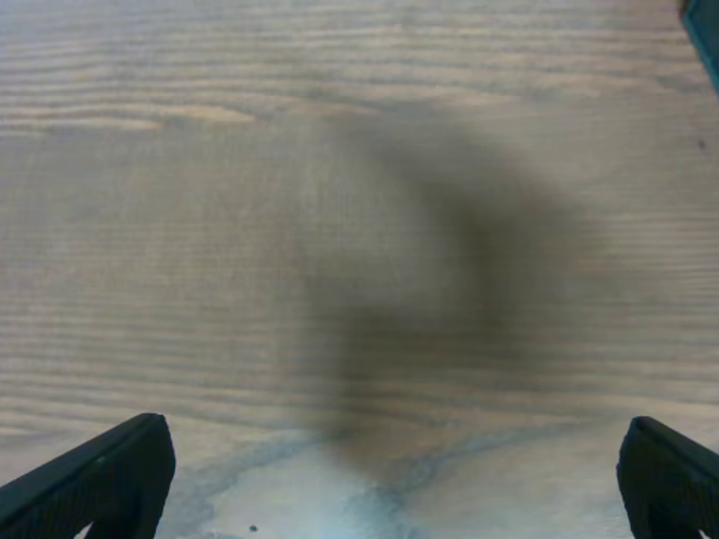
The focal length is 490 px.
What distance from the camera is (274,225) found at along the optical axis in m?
0.27

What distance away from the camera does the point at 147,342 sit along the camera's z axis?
0.842 ft

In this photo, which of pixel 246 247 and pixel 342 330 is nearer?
pixel 342 330

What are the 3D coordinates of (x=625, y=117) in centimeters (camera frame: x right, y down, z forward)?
(15.1, -8.6, 26.5)

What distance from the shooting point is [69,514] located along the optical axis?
7.2cm

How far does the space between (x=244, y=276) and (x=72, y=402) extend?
0.10m

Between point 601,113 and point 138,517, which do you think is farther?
point 601,113

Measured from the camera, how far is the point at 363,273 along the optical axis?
25.4 cm

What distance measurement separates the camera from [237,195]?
0.923 feet

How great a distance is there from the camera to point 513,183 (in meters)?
0.26

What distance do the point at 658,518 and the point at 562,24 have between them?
302mm

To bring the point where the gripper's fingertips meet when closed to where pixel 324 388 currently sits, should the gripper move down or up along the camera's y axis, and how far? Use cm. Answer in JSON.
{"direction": "down", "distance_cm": 2.3}

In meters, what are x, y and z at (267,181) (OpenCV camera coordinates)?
(-0.052, -0.050, 0.281)

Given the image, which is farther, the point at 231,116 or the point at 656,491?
the point at 231,116

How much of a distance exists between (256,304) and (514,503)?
15.4 cm

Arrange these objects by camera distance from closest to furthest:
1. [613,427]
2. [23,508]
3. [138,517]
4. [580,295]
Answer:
[23,508], [138,517], [613,427], [580,295]

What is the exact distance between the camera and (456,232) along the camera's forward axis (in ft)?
0.84

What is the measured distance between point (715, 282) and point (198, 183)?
280mm

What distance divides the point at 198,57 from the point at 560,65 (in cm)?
23.1

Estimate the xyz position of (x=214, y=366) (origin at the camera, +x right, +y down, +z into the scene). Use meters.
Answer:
(-0.071, 0.048, 0.247)

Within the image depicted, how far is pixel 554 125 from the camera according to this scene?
270 mm

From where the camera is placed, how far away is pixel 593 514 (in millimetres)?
200

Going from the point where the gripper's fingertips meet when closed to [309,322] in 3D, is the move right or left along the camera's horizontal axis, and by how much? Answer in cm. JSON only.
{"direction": "left", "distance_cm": 3.0}

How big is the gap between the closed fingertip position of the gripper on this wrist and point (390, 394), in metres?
0.14

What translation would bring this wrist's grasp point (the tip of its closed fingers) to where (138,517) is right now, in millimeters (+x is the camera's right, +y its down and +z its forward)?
(-44, 10, -7)

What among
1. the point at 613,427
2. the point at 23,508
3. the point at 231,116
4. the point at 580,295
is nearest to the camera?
the point at 23,508

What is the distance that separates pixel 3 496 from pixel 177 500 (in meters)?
0.18
